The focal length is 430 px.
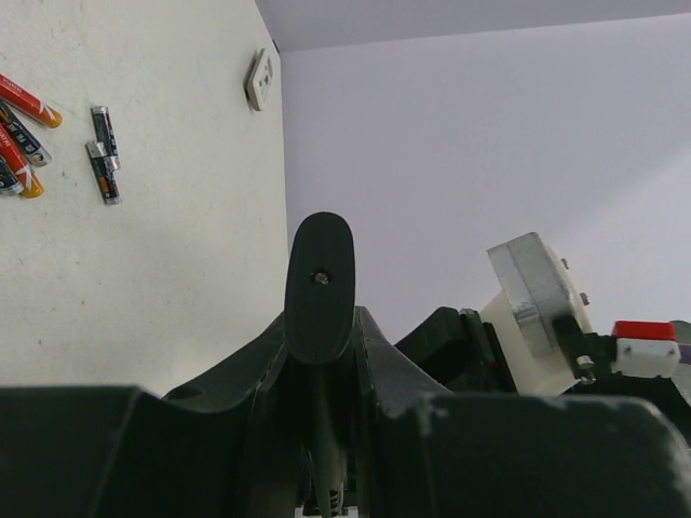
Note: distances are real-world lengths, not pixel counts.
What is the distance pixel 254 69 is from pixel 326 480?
2.115 feet

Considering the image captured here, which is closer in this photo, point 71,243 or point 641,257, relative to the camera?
point 71,243

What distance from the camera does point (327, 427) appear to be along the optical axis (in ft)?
0.329

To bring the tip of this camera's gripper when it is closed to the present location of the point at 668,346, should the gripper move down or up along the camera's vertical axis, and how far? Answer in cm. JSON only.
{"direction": "down", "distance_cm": 2.0}

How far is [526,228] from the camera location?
2.774 feet

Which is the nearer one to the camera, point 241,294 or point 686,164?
point 241,294

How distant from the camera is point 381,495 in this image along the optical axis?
0.056 m

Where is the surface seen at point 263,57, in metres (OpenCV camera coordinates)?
(-0.127, -0.329, 0.672)

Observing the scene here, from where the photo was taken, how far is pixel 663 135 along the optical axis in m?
0.830

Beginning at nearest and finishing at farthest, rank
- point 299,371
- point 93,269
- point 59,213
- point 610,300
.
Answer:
point 299,371
point 59,213
point 93,269
point 610,300

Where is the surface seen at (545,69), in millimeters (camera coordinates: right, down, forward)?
(415, -399, 863)

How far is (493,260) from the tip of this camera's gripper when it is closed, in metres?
0.081

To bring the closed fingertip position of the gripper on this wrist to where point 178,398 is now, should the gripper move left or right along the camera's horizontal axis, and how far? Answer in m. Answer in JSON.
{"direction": "left", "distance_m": 0.021}

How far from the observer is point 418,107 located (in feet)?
2.899

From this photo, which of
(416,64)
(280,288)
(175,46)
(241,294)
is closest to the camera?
(175,46)

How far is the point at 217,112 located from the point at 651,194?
2.703ft

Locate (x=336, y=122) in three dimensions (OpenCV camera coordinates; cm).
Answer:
(-1.5, -30.0, 89.9)

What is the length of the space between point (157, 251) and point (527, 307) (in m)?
0.302

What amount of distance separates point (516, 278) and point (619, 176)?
0.833 metres

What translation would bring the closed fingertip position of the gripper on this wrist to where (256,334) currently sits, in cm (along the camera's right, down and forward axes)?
(-12.1, 8.4, 46.6)

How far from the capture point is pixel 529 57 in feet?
2.846

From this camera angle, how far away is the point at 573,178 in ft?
2.765

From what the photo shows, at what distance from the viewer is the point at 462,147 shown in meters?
0.868

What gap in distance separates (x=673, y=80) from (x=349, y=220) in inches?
27.65

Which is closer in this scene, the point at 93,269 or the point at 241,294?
the point at 93,269

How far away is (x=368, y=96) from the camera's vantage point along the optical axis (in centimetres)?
89.6

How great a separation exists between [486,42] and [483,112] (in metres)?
0.152
